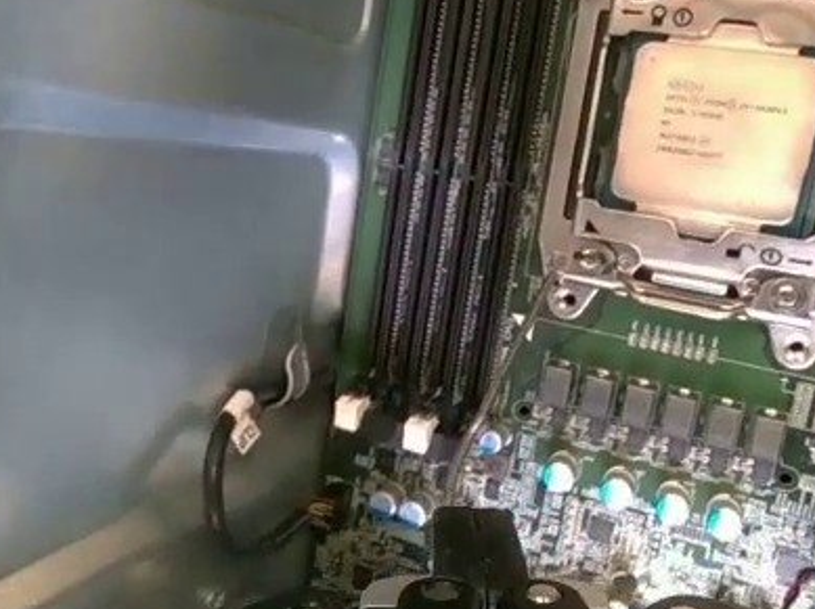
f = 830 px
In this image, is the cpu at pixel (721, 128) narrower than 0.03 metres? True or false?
false
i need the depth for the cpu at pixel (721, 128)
about 19.0 centimetres
